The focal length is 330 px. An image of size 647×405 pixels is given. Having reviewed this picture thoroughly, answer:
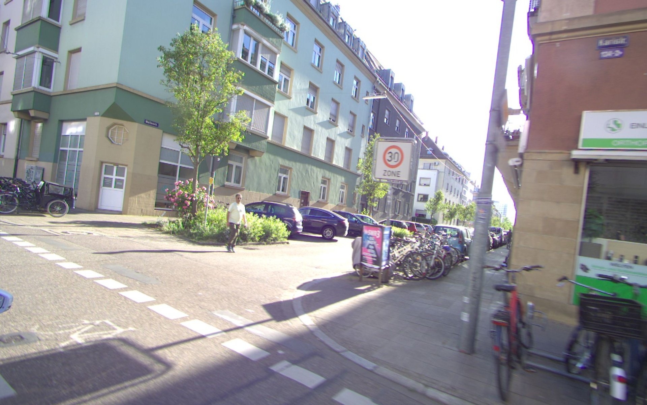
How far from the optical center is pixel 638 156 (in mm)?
5097

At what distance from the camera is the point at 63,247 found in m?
6.91

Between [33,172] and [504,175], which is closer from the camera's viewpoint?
[504,175]

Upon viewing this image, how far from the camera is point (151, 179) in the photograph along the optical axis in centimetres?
1547

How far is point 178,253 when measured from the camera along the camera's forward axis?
7.87 meters

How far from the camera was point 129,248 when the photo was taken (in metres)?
7.64

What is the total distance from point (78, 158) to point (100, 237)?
9.34 m

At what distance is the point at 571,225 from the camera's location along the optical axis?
5677 mm

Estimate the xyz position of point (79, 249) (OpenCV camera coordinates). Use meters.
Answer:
(-5.12, 0.76, 6.94)

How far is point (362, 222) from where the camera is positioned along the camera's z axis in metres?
23.3

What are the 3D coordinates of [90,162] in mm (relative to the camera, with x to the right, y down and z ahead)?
(-10296, -2057, 14580)

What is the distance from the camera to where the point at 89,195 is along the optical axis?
47.5 ft

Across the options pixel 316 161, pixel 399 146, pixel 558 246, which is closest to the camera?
pixel 558 246

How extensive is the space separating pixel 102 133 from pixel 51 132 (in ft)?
17.0

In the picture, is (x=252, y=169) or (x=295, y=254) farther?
(x=252, y=169)

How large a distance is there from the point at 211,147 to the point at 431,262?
9.41 metres

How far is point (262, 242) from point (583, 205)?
981 centimetres

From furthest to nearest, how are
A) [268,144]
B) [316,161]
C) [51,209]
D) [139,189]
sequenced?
1. [316,161]
2. [268,144]
3. [139,189]
4. [51,209]

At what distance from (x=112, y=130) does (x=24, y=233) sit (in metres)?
8.13

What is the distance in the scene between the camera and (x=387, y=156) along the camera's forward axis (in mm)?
7409

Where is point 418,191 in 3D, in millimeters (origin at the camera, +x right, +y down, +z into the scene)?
(18880, -3869, 67003)

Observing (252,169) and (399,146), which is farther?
(252,169)

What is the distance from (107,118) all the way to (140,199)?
359cm
